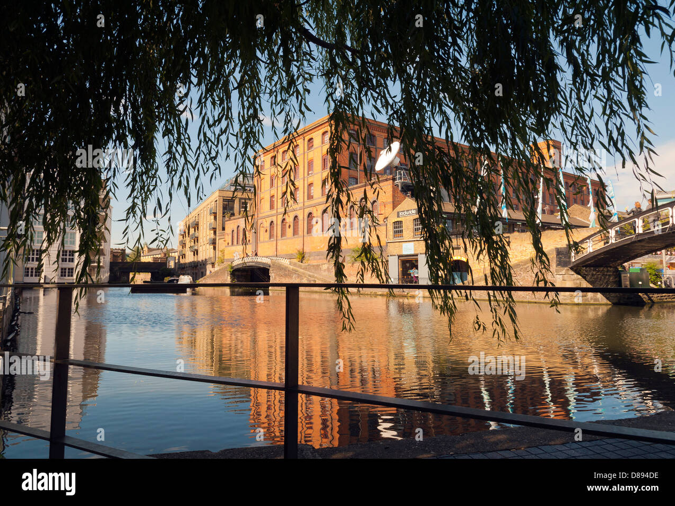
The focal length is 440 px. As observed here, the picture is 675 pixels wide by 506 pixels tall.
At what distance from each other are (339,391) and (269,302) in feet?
104

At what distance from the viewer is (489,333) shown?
14549mm

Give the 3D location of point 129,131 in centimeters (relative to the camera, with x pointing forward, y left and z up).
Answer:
(289, 135, 79)

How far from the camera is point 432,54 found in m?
2.56

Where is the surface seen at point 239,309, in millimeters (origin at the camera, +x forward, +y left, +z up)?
(25674, 5664, -3270)

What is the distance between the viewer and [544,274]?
3151 mm

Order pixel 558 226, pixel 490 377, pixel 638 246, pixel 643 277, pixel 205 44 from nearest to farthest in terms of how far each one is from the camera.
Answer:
pixel 205 44
pixel 490 377
pixel 638 246
pixel 643 277
pixel 558 226

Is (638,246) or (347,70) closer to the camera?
(347,70)

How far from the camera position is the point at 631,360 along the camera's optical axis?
9.01 metres

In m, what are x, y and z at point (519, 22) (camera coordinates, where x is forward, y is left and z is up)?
(2.35, -0.97, 1.23)

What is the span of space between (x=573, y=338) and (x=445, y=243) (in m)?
11.2

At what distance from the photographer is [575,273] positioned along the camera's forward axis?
24049mm

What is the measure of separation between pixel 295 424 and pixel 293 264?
3533 cm

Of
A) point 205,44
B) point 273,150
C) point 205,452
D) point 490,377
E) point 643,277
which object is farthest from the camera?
point 643,277

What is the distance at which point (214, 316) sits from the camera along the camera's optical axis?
68.4 ft

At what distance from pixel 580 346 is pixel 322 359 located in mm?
6639

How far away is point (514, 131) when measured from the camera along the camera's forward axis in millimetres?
2699

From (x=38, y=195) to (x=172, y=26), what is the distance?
1.33m

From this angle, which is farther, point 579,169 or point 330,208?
point 330,208

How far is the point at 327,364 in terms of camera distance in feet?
28.8

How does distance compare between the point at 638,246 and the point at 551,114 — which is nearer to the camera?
the point at 551,114

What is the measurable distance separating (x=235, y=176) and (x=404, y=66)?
145cm

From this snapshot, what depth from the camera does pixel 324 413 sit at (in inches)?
227
